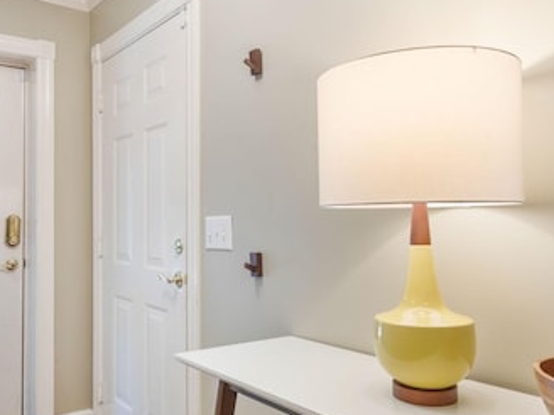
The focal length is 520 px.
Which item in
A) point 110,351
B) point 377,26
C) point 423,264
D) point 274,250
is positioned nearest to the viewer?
point 423,264

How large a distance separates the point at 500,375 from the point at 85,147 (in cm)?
237

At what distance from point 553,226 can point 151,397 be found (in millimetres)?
1788

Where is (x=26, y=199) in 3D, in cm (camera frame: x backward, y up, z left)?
(-271, 4, 135)

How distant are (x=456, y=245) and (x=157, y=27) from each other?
1.63 meters

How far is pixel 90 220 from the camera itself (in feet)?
9.15

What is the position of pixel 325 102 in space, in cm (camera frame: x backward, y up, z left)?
(-105, 21, -9)

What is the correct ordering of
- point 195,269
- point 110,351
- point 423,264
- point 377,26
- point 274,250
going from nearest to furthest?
point 423,264 → point 377,26 → point 274,250 → point 195,269 → point 110,351

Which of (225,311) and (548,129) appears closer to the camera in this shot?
(548,129)

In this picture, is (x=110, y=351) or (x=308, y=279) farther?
(x=110, y=351)

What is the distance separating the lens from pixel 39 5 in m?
2.70

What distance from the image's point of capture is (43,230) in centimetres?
263

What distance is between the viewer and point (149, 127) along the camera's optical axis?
89.6 inches

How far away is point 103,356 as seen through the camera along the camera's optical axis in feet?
8.68

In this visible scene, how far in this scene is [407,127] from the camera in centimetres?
91

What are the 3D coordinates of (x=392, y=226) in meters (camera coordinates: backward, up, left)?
(-1.30, -0.05, -0.28)

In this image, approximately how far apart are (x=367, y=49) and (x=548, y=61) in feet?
1.51

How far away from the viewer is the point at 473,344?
965 millimetres

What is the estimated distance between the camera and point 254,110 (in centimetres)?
174

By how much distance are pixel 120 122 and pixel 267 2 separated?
1.11 metres

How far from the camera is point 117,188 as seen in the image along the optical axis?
253cm

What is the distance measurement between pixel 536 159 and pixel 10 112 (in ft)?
8.34

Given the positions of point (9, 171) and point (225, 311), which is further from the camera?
point (9, 171)
